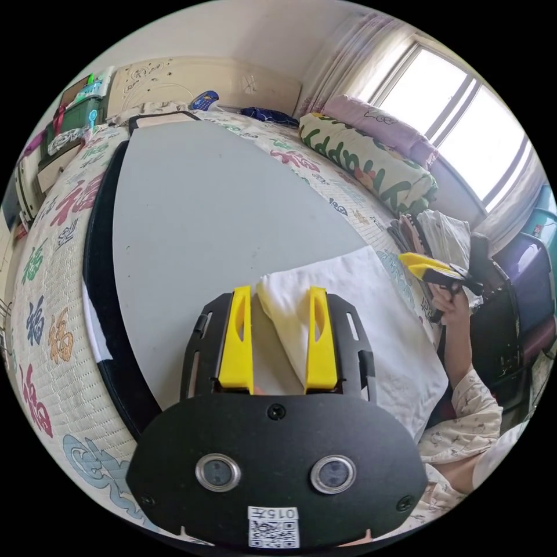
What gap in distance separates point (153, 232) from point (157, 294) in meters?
0.104

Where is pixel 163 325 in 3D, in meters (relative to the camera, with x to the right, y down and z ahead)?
(-0.126, 0.044, 0.146)

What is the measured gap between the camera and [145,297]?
0.150 meters

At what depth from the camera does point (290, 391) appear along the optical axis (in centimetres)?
15.7

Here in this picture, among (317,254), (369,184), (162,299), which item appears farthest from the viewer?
(369,184)

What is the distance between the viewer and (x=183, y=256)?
0.191 m

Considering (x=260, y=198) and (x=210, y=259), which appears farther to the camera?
(x=260, y=198)

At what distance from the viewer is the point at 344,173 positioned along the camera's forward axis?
30.52 inches

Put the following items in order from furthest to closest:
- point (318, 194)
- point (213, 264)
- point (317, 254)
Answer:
1. point (318, 194)
2. point (317, 254)
3. point (213, 264)

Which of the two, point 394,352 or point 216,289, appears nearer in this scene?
point 216,289

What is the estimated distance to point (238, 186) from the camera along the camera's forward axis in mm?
310

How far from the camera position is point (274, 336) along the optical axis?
0.182m

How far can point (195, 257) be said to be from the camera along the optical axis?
0.197 meters

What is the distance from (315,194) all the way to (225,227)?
0.306 m

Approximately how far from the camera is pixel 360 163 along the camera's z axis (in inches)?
28.34

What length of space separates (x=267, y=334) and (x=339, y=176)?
826mm

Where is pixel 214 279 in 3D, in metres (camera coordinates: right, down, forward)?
(-0.082, -0.006, 0.192)

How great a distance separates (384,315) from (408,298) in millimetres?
198

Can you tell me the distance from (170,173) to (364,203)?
27.62 inches

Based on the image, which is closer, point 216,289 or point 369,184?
point 216,289

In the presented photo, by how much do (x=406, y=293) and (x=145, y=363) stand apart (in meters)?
0.567

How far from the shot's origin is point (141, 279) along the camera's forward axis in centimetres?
15.6

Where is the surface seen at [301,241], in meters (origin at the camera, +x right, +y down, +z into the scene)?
(0.037, -0.076, 0.284)
